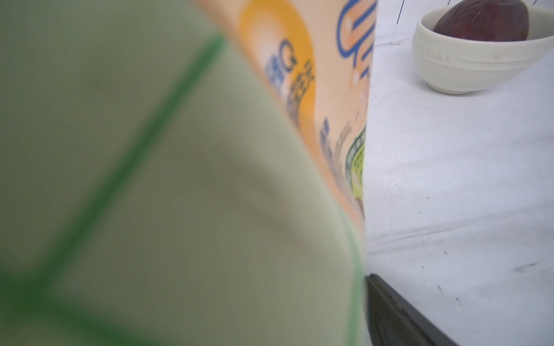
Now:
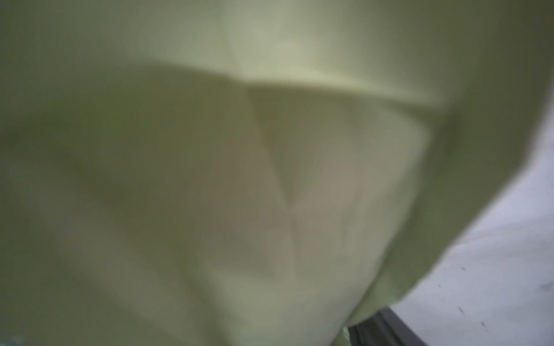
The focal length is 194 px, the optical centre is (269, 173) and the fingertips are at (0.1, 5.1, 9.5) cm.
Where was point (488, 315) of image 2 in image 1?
[463, 292]
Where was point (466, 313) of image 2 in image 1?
[443, 290]
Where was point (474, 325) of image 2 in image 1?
[450, 300]
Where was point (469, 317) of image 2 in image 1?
[446, 293]
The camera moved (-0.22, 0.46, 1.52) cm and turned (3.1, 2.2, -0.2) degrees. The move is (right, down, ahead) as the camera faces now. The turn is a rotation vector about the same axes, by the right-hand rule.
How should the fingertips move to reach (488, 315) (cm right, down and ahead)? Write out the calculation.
Match in image 1: (463, 292)
Lens distortion: small
Without the rotation = (463, 292) rotated by (-3.1, -2.2, 0.2) degrees = (455, 303)
Parallax in x = 455 - 488 = -33 px
Pixels from centre = 455 - 269 = 186 px
Depth = (focal length * move right - pixels from centre * move ahead) / parallax = (194 * (-0.22) - 186 * 1.52) / (-33) = (-42.68 - 282.72) / (-33) = -325.4 / (-33) = 9.9 cm
Right of the camera ~ 11.2 cm
Down from the camera ~ 6.8 cm
Offset = (right, down, depth) - fingertips = (11.2, 6.8, 9.9) - (0.1, 5.1, 9.5) = (11.1, 1.7, 0.4) cm
Between the fingers? no
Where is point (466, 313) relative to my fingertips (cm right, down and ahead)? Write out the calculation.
Match in image 1: (443, 290)
Lens distortion: small
Without the rotation = (443, 290) rotated by (-3.1, -2.2, 0.2) degrees = (435, 301)
Parallax in x = 435 - 466 = -31 px
Pixels from centre = 435 - 269 = 166 px
Depth = (focal length * move right - pixels from centre * move ahead) / parallax = (194 * (-0.22) - 166 * 1.52) / (-31) = (-42.68 - 252.32) / (-31) = -295 / (-31) = 9.5 cm
Right of the camera ~ 9.7 cm
Down from the camera ~ 6.4 cm
Offset = (right, down, depth) - fingertips = (9.7, 6.4, 9.5) - (0.1, 5.1, 9.5) = (9.6, 1.3, 0.0) cm
Between the fingers? no
